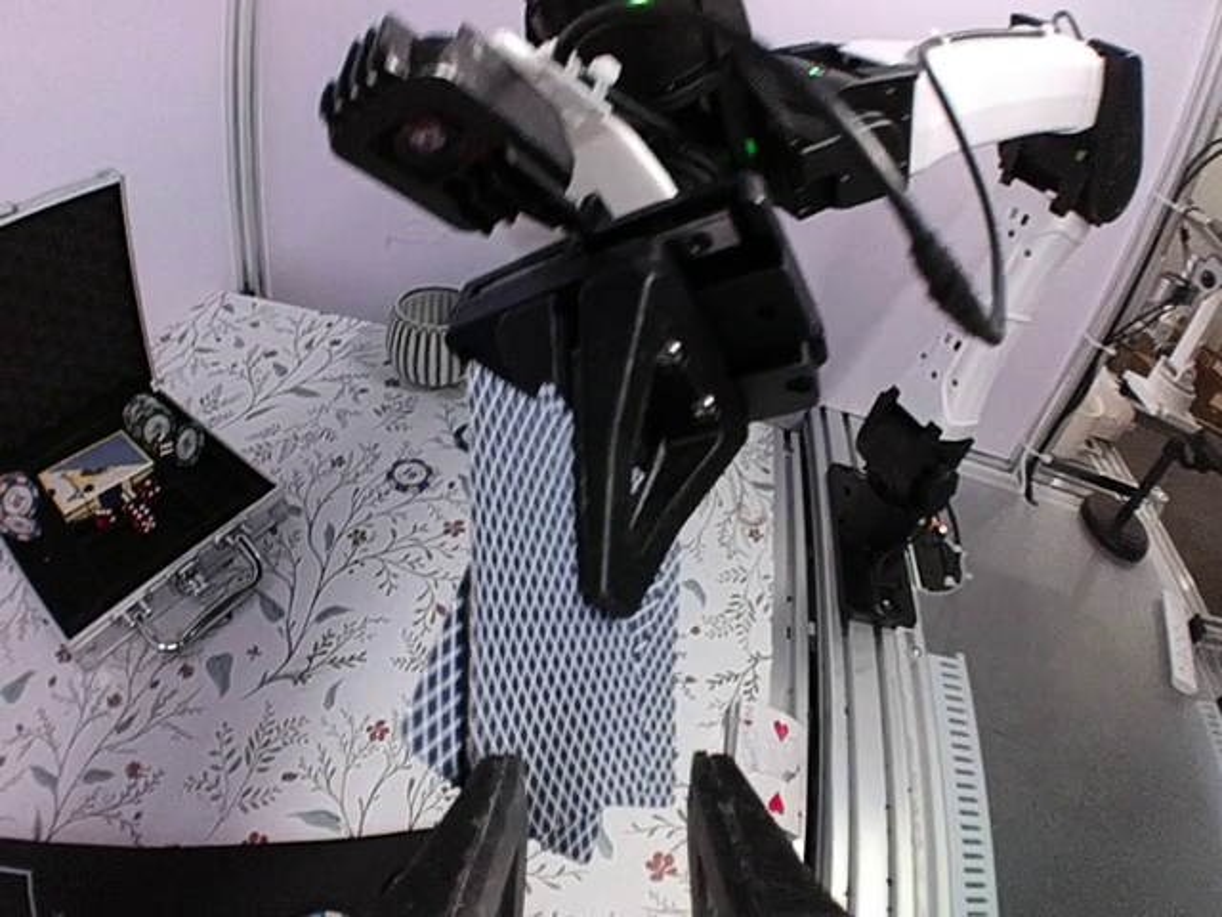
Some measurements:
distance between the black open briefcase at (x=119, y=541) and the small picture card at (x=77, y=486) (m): 0.066
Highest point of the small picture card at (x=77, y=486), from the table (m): 0.032
